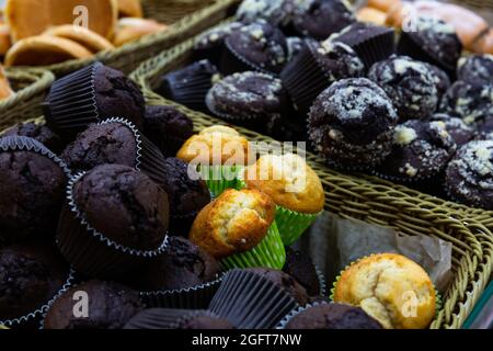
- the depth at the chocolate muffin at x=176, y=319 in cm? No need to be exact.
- Roughly 57 cm
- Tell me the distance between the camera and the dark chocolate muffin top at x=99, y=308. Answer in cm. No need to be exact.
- Roughly 60 cm
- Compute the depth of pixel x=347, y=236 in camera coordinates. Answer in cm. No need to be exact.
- Roughly 81 cm
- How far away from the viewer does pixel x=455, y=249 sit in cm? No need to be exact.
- Roughly 75 cm
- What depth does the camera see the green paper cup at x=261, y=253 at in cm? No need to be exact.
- Roughly 70 cm
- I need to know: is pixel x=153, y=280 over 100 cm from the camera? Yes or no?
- No
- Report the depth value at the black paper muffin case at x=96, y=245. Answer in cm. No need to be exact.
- Roughly 61 cm
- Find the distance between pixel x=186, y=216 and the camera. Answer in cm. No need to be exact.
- Roughly 71 cm
